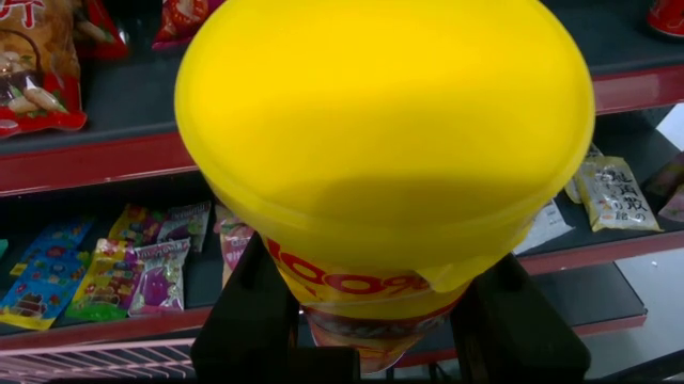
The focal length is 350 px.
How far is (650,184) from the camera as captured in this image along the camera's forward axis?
2.398 ft

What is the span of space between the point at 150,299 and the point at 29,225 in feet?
1.316

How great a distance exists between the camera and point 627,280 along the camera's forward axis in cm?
100.6

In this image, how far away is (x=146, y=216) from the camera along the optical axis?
773 mm

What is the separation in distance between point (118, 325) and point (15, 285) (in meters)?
0.244

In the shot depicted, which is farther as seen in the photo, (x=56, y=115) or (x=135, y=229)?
(x=135, y=229)

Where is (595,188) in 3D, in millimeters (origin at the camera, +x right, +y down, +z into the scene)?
(534, -20, 726)

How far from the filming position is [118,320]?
633 mm

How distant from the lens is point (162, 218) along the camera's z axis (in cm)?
76.9

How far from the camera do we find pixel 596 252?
0.691 m

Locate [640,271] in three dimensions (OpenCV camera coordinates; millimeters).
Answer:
(883, 219, 1020)

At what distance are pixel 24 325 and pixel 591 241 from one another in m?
1.111

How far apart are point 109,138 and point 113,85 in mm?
100

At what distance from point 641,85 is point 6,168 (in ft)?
2.001

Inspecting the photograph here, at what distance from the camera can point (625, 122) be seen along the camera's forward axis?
860 mm

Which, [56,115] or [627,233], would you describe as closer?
[56,115]

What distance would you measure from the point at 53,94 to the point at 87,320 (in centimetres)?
50.0

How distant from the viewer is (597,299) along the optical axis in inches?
37.75

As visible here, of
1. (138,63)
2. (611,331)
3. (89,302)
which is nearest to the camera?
(138,63)

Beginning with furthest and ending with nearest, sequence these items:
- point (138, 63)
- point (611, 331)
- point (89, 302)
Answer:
point (611, 331) > point (89, 302) > point (138, 63)

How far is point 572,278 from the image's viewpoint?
99.2 centimetres

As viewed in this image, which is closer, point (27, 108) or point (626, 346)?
point (27, 108)

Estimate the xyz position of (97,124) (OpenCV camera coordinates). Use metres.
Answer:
(-0.236, -0.071, 0.330)
